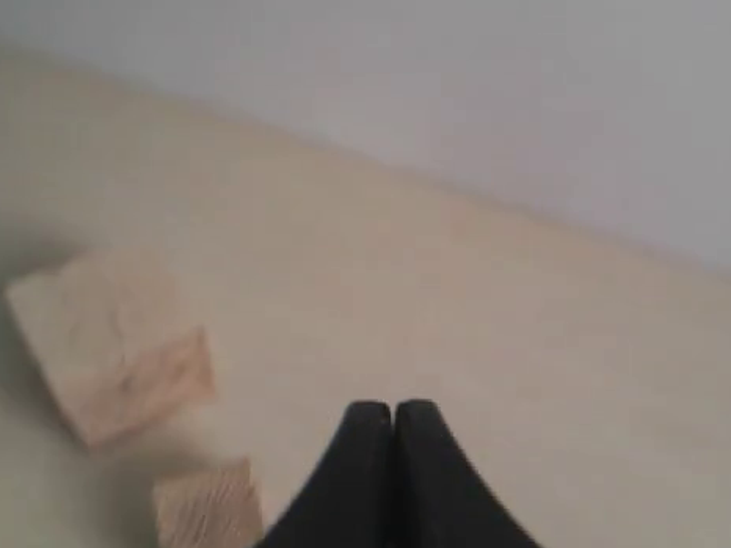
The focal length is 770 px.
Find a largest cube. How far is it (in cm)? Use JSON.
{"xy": [116, 343], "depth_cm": 38.7}
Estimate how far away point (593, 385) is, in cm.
46.0
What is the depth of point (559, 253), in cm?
52.4
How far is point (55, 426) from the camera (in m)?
0.434
